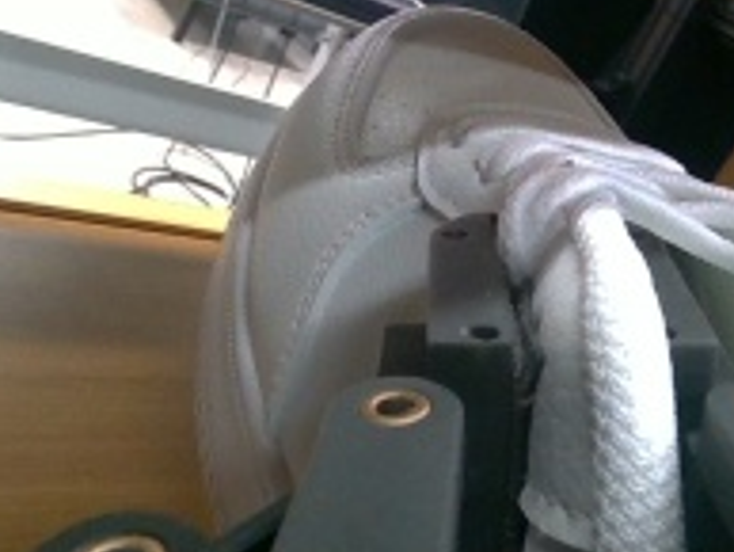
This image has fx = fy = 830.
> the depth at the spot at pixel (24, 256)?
28.0 cm
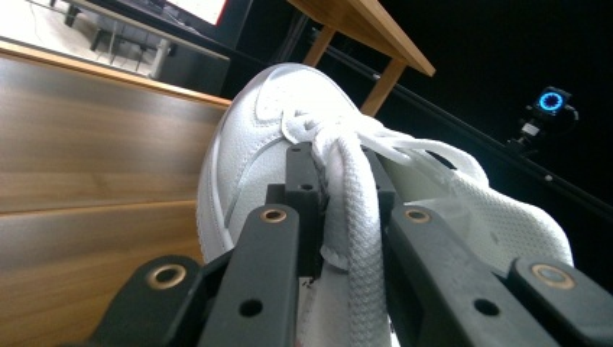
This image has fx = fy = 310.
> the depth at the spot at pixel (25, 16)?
137.2 cm
